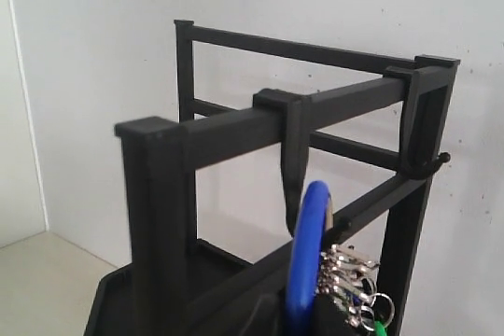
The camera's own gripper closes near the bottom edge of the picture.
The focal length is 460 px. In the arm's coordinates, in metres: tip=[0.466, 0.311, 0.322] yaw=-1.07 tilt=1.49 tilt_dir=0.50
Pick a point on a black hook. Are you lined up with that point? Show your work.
Black hook: pixel (291, 178)
Going straight down, the gripper lands at: (295, 327)
Error right in the picture ≈ -0.002 m
Error up in the picture ≈ 0.043 m
Picture right, in the arm's axes = (cos(yaw), sin(yaw)) = (cos(-1.07), sin(-1.07)) = (0.480, -0.877)
Picture up, in the arm's axes = (-sin(yaw), cos(yaw)) = (0.877, 0.480)
Move = error right × picture right + error up × picture up = -0.002 × (0.480, -0.877) + 0.043 × (0.877, 0.480) = (0.037, 0.022) m
New position = tip + move = (0.466, 0.311) + (0.037, 0.022) = (0.503, 0.333) m
Distance to move = √(0.037² + 0.022²) = 0.043 m
Lined up (within 0.02 m)? 0.043 ≥ 0.02, so no
